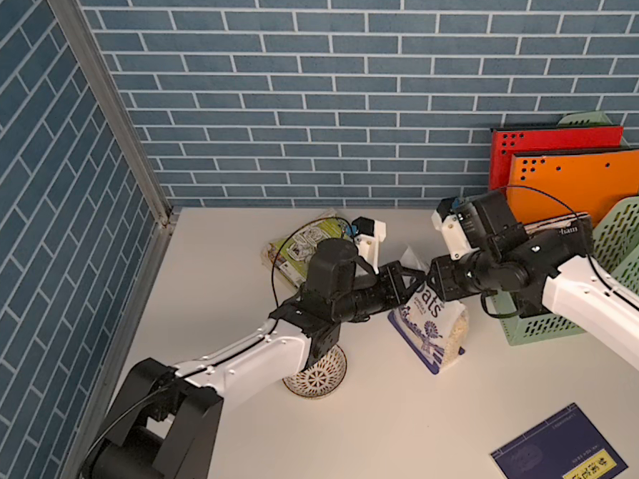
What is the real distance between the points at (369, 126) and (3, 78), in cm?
61.4
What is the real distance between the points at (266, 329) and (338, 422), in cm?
35.3
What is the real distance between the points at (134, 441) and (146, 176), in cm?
82.5
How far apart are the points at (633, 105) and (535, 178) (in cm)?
32.8
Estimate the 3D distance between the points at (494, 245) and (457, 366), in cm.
39.9
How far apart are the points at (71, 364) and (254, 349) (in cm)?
54.6
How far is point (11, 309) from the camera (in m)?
0.77
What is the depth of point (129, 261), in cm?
113.7
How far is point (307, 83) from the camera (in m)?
1.01
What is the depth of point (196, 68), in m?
0.99
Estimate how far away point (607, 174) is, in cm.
90.9
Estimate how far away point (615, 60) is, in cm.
98.3
